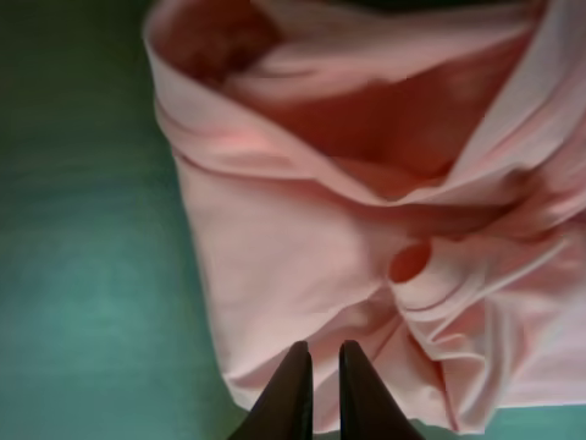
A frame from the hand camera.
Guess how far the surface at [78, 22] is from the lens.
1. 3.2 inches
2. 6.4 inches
2
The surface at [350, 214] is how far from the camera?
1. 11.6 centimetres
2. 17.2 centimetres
2
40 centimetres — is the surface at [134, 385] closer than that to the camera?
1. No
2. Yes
2
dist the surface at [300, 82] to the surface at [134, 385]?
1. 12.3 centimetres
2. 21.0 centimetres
2
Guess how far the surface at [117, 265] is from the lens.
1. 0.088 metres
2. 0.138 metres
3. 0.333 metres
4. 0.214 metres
4
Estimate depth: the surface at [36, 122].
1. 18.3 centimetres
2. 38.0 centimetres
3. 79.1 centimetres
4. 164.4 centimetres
1
